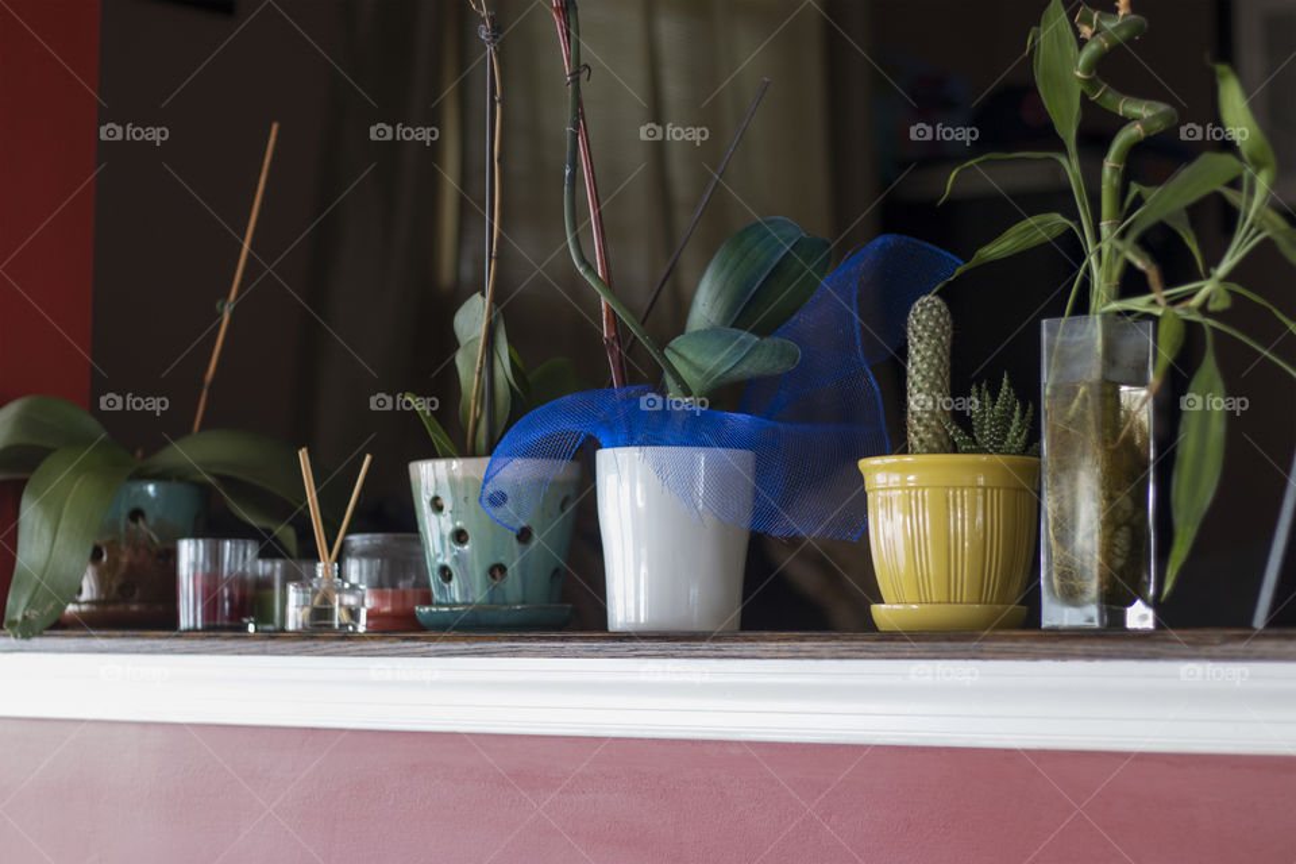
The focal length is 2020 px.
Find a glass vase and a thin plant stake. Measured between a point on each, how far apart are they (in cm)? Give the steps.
Glass vase: pixel (1096, 474), depth ≈ 122.1 cm
Thin plant stake: pixel (236, 277), depth ≈ 168.2 cm
Difference in the image plane ≈ 63.4 cm
Depth difference = 168.2 − 122.1 = 46.1 cm
Straight-line distance = √(difference in the image plane² + depth difference²) = √(63.4² + 46.1²) = 78.4 cm
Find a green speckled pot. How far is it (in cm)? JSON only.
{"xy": [488, 542], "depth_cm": 139.7}
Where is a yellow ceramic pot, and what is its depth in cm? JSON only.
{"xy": [952, 531], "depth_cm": 124.6}
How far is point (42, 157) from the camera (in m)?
1.693
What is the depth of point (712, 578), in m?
1.323
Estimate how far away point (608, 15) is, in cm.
154.7
